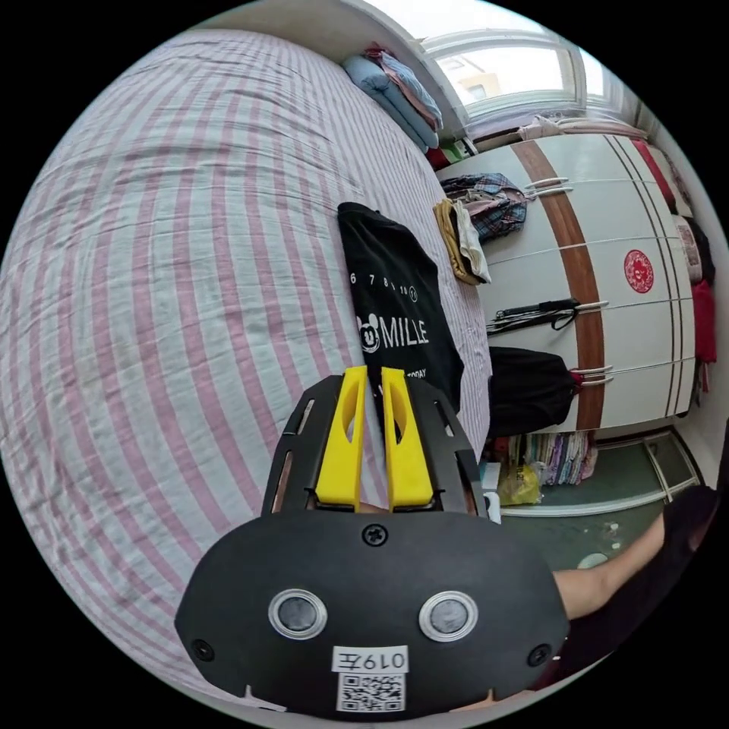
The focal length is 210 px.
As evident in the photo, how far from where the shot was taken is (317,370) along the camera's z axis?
21.2cm

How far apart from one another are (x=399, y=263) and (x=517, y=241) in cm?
160.2

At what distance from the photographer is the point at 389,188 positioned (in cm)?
40.9

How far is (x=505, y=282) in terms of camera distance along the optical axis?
139.5 cm

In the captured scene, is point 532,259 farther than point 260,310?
Yes

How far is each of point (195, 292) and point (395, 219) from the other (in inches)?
16.89

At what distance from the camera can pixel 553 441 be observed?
5.015 ft

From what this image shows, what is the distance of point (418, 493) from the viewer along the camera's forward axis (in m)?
0.06

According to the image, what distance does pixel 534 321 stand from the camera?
1.32 meters

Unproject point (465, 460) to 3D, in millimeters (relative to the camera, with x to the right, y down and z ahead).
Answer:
(37, 34, 72)

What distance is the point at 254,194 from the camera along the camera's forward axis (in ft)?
0.55

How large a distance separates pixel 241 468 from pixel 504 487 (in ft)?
7.72

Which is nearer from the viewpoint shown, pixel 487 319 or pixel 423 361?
pixel 423 361

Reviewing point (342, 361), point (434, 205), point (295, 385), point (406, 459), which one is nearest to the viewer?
point (406, 459)

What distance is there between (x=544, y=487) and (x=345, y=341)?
8.555ft

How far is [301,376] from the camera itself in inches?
7.79

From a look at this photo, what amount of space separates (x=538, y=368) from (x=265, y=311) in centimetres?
178.8

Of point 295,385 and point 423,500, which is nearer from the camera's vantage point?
point 423,500

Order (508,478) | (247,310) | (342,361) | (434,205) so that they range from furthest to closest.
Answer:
1. (508,478)
2. (434,205)
3. (342,361)
4. (247,310)

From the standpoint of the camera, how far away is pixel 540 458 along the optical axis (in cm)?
161.4

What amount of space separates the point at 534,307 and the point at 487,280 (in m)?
0.85

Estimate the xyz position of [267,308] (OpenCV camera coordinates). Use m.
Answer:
(-0.090, -0.056, 0.178)

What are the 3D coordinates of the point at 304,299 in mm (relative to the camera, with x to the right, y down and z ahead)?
(-65, -72, 208)
